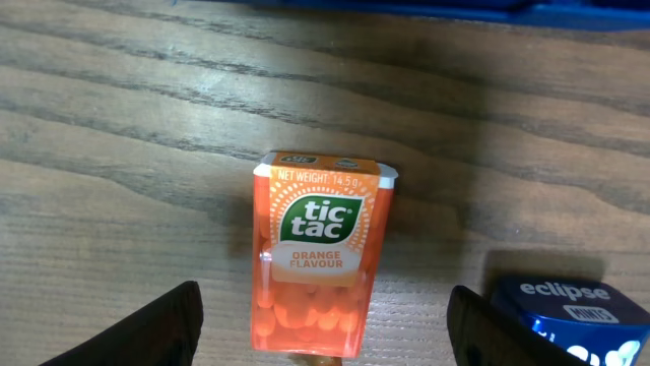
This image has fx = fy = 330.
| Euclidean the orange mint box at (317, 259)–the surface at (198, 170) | 5 cm |
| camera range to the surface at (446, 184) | 10 cm |
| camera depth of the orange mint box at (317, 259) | 9 cm |
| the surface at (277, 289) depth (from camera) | 10 cm |
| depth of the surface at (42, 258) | 11 cm |
